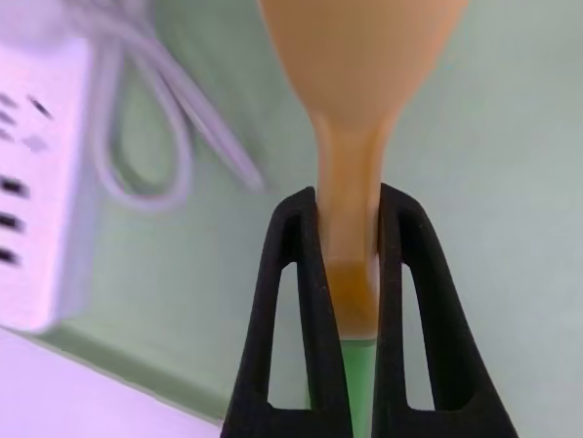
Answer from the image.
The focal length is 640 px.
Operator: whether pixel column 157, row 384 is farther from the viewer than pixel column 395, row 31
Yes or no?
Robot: yes
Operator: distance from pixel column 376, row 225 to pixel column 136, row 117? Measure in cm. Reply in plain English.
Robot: 18.2 centimetres
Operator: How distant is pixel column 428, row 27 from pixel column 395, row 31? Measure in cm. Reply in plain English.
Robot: 0.4 centimetres or so.
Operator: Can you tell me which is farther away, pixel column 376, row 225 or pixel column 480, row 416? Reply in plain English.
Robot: Pixel column 376, row 225 sits farther back.
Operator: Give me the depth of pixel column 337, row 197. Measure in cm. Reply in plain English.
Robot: It's about 10.2 centimetres away.
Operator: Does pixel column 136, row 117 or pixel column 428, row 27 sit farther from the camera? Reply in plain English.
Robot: Pixel column 136, row 117 is the more distant one.
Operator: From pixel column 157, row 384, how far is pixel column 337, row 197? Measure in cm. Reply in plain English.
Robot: Close to 20.4 centimetres.
